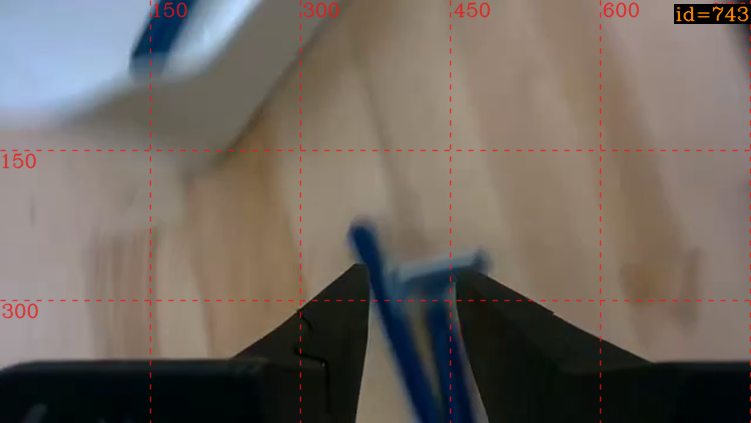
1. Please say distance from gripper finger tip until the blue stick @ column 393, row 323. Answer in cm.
4.8
